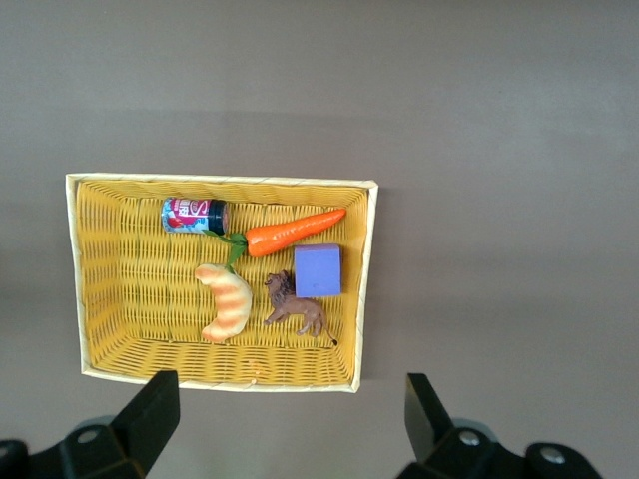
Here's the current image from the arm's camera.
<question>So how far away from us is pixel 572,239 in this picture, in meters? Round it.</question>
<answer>0.57</answer>
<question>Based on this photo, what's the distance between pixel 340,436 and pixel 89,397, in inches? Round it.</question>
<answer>16</answer>
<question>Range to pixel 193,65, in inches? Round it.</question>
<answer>20</answer>
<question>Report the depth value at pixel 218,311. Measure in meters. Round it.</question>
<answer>0.55</answer>
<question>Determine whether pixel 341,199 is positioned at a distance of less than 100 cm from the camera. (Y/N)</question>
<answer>Y</answer>
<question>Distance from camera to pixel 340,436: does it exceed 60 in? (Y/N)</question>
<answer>N</answer>
